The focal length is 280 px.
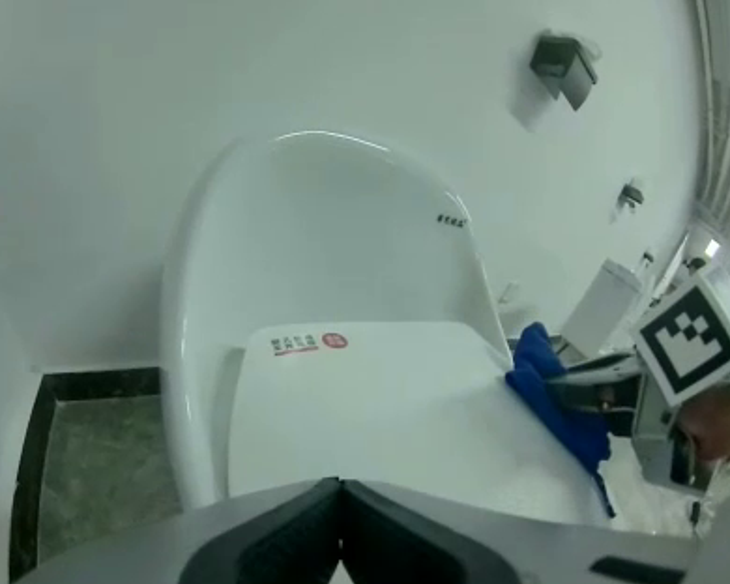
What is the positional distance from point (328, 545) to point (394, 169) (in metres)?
0.324

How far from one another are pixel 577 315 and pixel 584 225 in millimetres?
542

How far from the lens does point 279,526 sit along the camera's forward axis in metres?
0.057

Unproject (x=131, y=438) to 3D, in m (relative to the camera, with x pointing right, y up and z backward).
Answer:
(-0.498, -0.299, -0.431)

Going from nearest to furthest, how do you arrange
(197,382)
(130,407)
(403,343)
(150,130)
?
(197,382) → (403,343) → (150,130) → (130,407)

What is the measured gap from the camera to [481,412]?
24.1 cm

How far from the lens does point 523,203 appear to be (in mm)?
876

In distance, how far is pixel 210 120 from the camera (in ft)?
1.289

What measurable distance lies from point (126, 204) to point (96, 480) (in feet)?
1.723

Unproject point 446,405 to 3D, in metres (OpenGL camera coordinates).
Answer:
(0.073, -0.097, -0.230)

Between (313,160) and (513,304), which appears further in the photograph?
(513,304)

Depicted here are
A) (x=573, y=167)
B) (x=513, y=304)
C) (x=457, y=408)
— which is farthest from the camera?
(x=513, y=304)

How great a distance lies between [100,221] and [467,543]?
596mm

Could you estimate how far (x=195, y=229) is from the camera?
0.179m

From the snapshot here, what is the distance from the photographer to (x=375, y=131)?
541 millimetres

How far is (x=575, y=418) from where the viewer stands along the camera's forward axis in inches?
8.89

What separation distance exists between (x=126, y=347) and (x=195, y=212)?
0.523 metres

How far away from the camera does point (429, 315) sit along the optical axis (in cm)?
38.0

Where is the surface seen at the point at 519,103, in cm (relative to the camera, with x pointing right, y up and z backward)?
(40.8, 50.6, -65.8)

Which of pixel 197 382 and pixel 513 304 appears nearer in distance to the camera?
pixel 197 382

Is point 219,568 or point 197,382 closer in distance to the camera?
point 219,568

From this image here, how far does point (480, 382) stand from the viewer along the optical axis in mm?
278

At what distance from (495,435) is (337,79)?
57.9 cm
